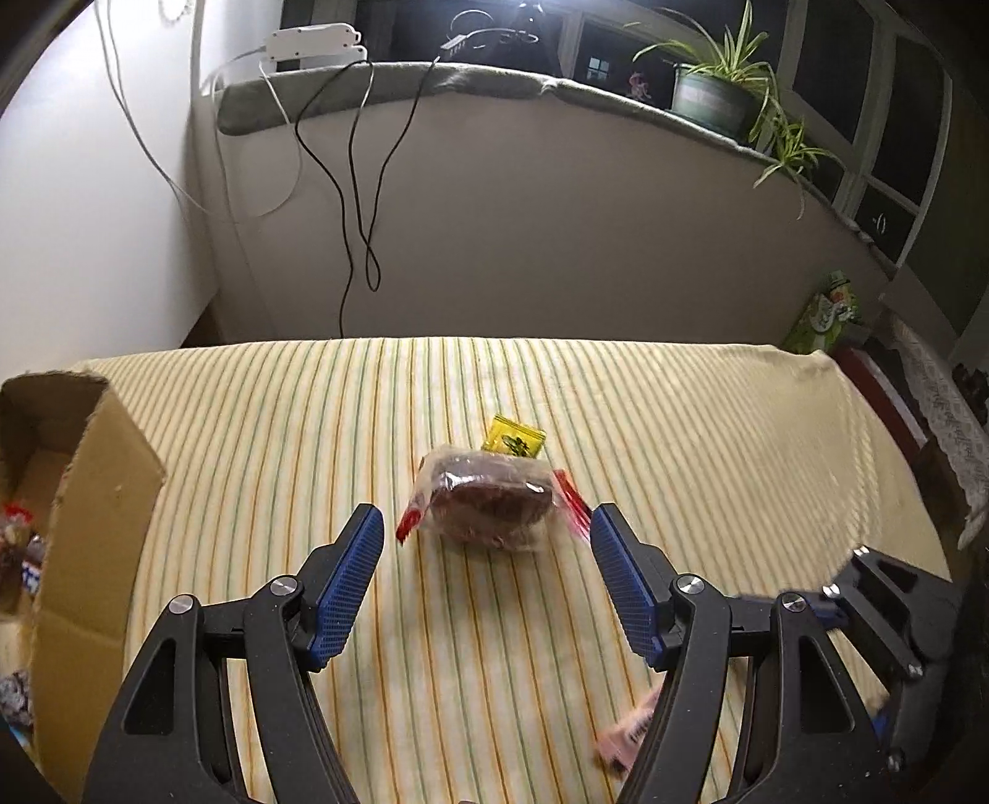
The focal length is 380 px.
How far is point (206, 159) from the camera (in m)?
0.32
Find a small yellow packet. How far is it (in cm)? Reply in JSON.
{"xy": [516, 438], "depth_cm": 18.8}
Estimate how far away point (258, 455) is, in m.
0.16
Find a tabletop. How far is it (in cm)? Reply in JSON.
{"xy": [680, 433], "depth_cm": 21.1}
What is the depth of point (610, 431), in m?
0.20
